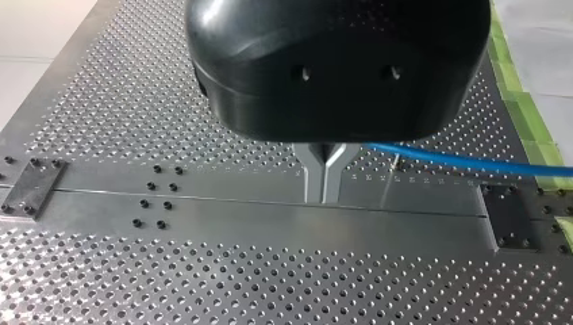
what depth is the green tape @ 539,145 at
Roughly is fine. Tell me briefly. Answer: The depth is 0.62 m.
